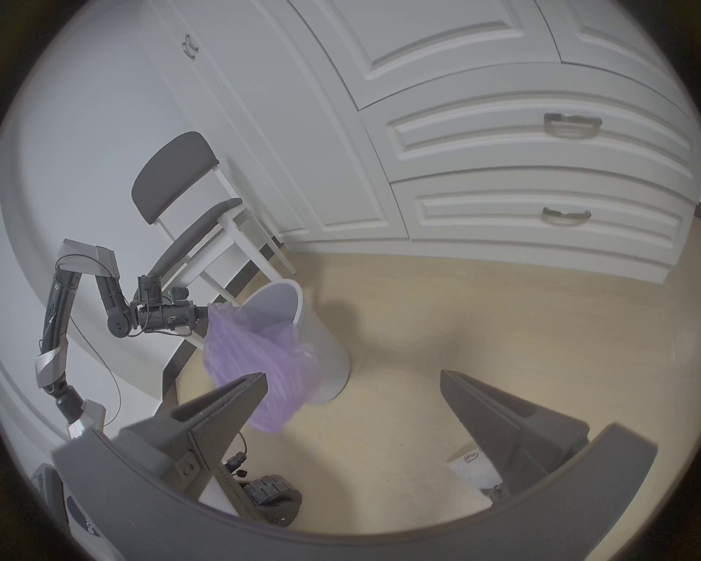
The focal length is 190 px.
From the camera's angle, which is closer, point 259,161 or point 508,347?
point 508,347

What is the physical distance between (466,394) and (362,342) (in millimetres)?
431

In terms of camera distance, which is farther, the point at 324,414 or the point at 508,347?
the point at 324,414

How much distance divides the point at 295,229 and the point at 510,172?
0.829 metres

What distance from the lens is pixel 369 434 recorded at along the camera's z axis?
315mm

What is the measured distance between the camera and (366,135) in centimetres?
36.5

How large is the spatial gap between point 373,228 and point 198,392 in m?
1.019

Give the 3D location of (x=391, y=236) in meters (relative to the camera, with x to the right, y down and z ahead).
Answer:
(0.129, -0.141, 0.582)

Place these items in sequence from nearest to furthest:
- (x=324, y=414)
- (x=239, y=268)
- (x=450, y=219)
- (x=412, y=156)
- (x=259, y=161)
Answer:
1. (x=412, y=156)
2. (x=324, y=414)
3. (x=450, y=219)
4. (x=259, y=161)
5. (x=239, y=268)

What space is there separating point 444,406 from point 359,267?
52.9 cm

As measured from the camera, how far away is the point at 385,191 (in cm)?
46.6

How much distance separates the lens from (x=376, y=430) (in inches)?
12.45

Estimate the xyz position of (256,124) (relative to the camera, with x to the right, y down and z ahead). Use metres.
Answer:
(-0.304, -0.503, 0.460)

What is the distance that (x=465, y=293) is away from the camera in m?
0.433

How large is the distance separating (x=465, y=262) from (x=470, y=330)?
0.213 metres

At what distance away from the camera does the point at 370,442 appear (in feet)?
0.992

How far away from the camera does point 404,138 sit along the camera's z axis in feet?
1.071

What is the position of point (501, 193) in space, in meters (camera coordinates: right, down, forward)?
(0.311, -0.181, 0.305)

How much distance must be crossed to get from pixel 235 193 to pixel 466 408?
0.852 m

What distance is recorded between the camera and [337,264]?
31.14 inches

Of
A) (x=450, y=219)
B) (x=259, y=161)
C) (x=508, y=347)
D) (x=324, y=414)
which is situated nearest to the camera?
(x=508, y=347)

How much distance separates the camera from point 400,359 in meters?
0.403
